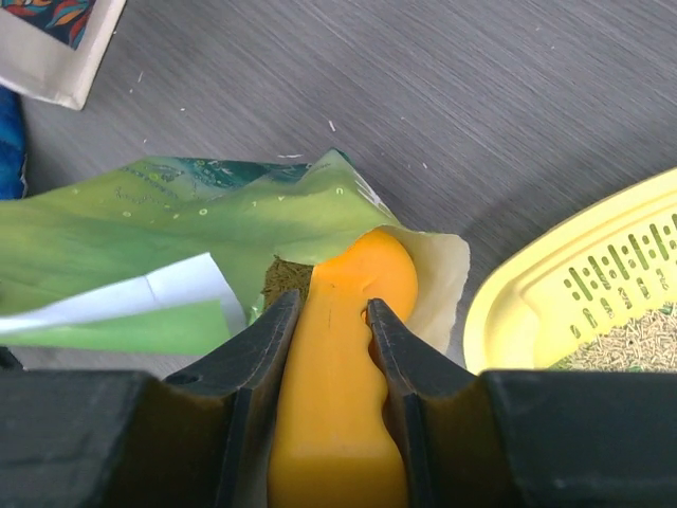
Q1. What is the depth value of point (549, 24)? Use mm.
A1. 347

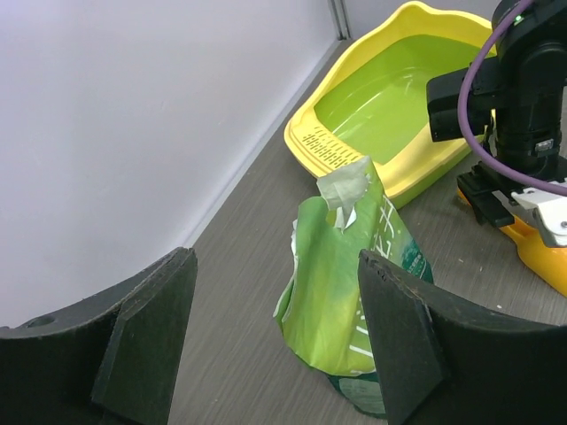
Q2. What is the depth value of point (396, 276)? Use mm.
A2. 108

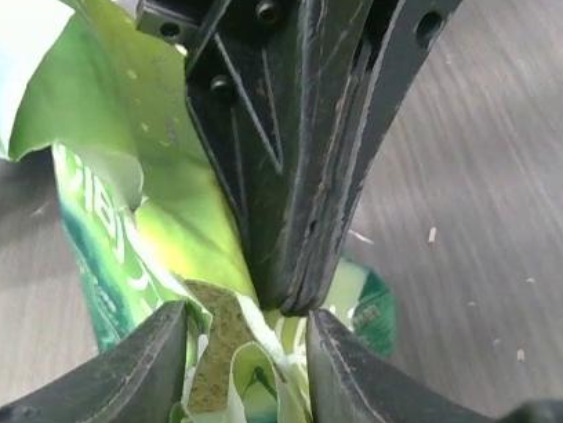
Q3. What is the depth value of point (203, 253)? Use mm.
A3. 146

